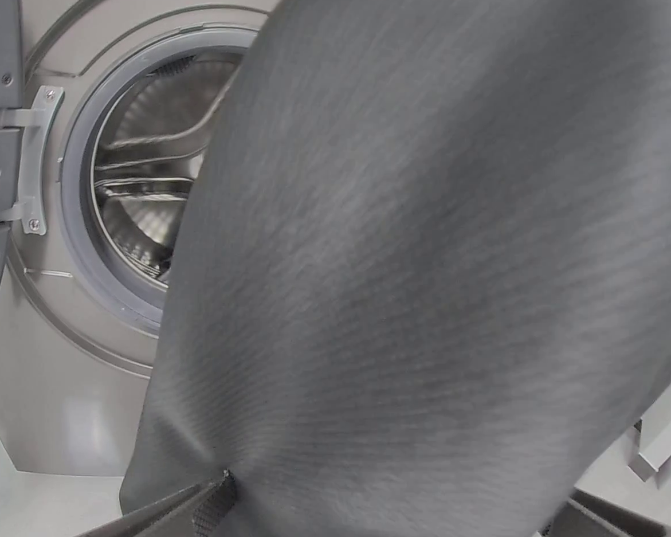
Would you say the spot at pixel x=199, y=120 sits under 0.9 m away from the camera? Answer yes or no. yes
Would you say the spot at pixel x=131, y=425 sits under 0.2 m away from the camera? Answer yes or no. no
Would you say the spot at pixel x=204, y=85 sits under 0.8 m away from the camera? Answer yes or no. yes
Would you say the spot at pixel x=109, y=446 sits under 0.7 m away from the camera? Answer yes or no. yes
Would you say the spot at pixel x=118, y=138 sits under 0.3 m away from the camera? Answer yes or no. no
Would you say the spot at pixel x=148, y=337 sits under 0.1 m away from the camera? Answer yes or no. no
